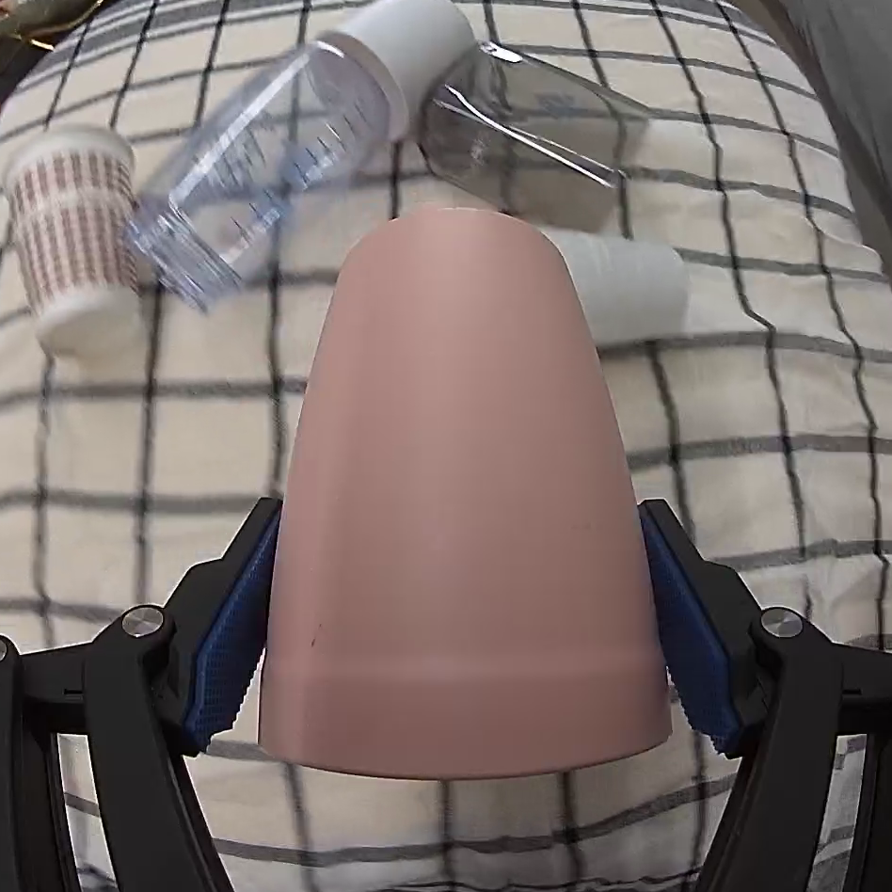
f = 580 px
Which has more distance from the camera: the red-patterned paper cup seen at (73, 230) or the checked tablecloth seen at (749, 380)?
checked tablecloth
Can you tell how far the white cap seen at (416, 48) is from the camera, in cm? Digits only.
23.9
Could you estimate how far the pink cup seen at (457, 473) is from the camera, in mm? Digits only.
85
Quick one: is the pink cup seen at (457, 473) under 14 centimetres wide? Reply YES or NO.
YES
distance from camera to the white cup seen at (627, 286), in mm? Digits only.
218
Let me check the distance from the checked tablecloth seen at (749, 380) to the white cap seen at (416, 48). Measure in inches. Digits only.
8.6
